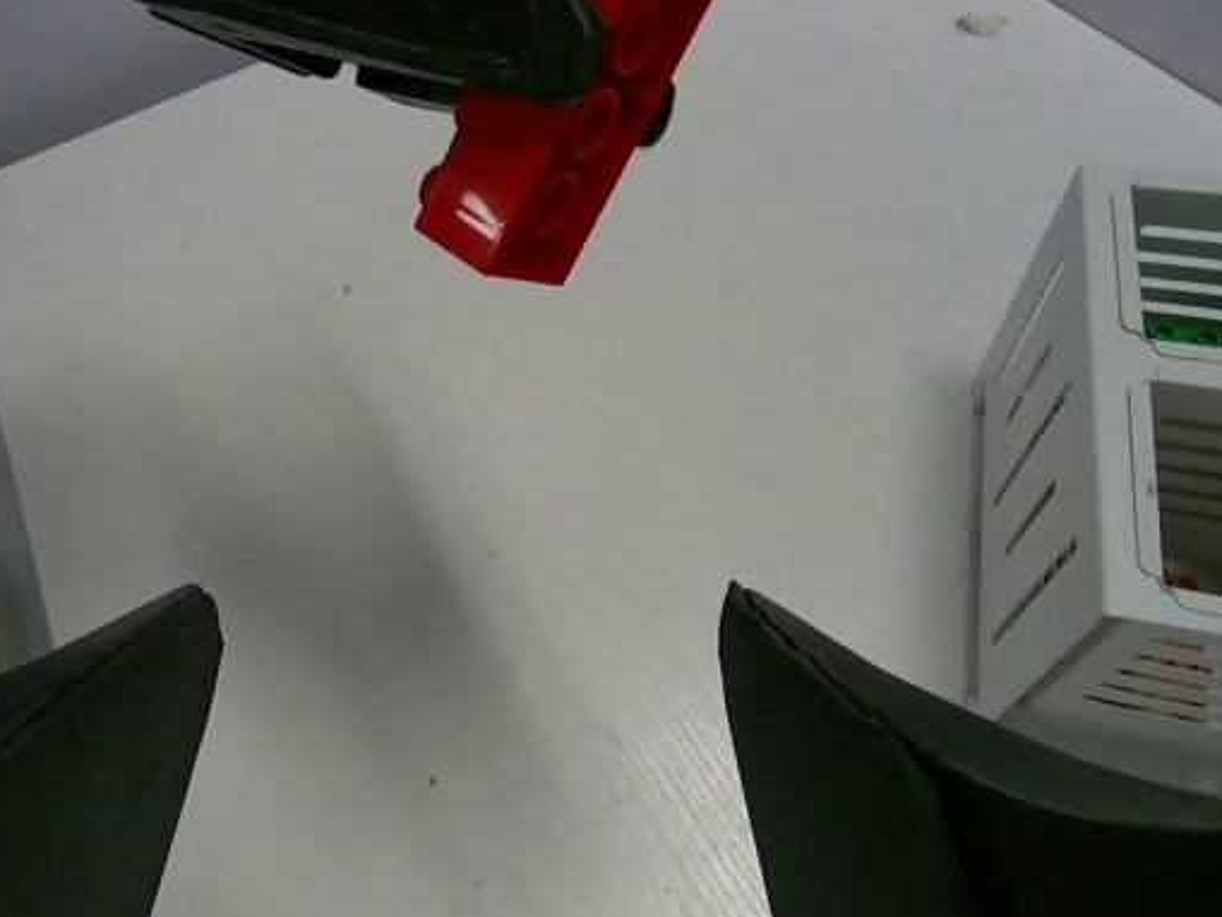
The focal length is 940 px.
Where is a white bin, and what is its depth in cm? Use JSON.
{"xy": [1127, 442], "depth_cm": 28.4}
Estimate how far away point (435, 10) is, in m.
0.158
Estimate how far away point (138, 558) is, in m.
0.466
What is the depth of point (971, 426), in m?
0.445
